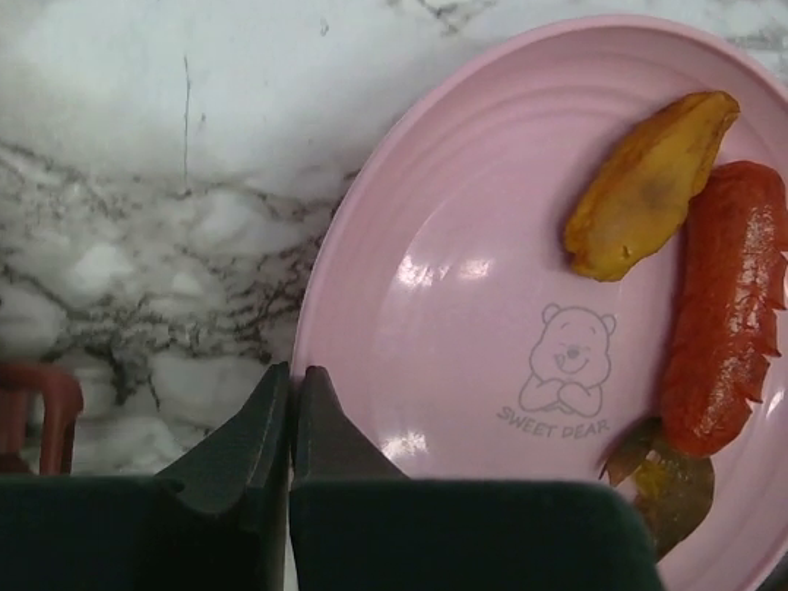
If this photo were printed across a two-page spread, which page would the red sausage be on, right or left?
right
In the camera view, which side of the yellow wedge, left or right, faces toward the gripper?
left
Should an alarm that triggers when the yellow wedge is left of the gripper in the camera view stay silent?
yes
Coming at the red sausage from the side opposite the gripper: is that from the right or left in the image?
right
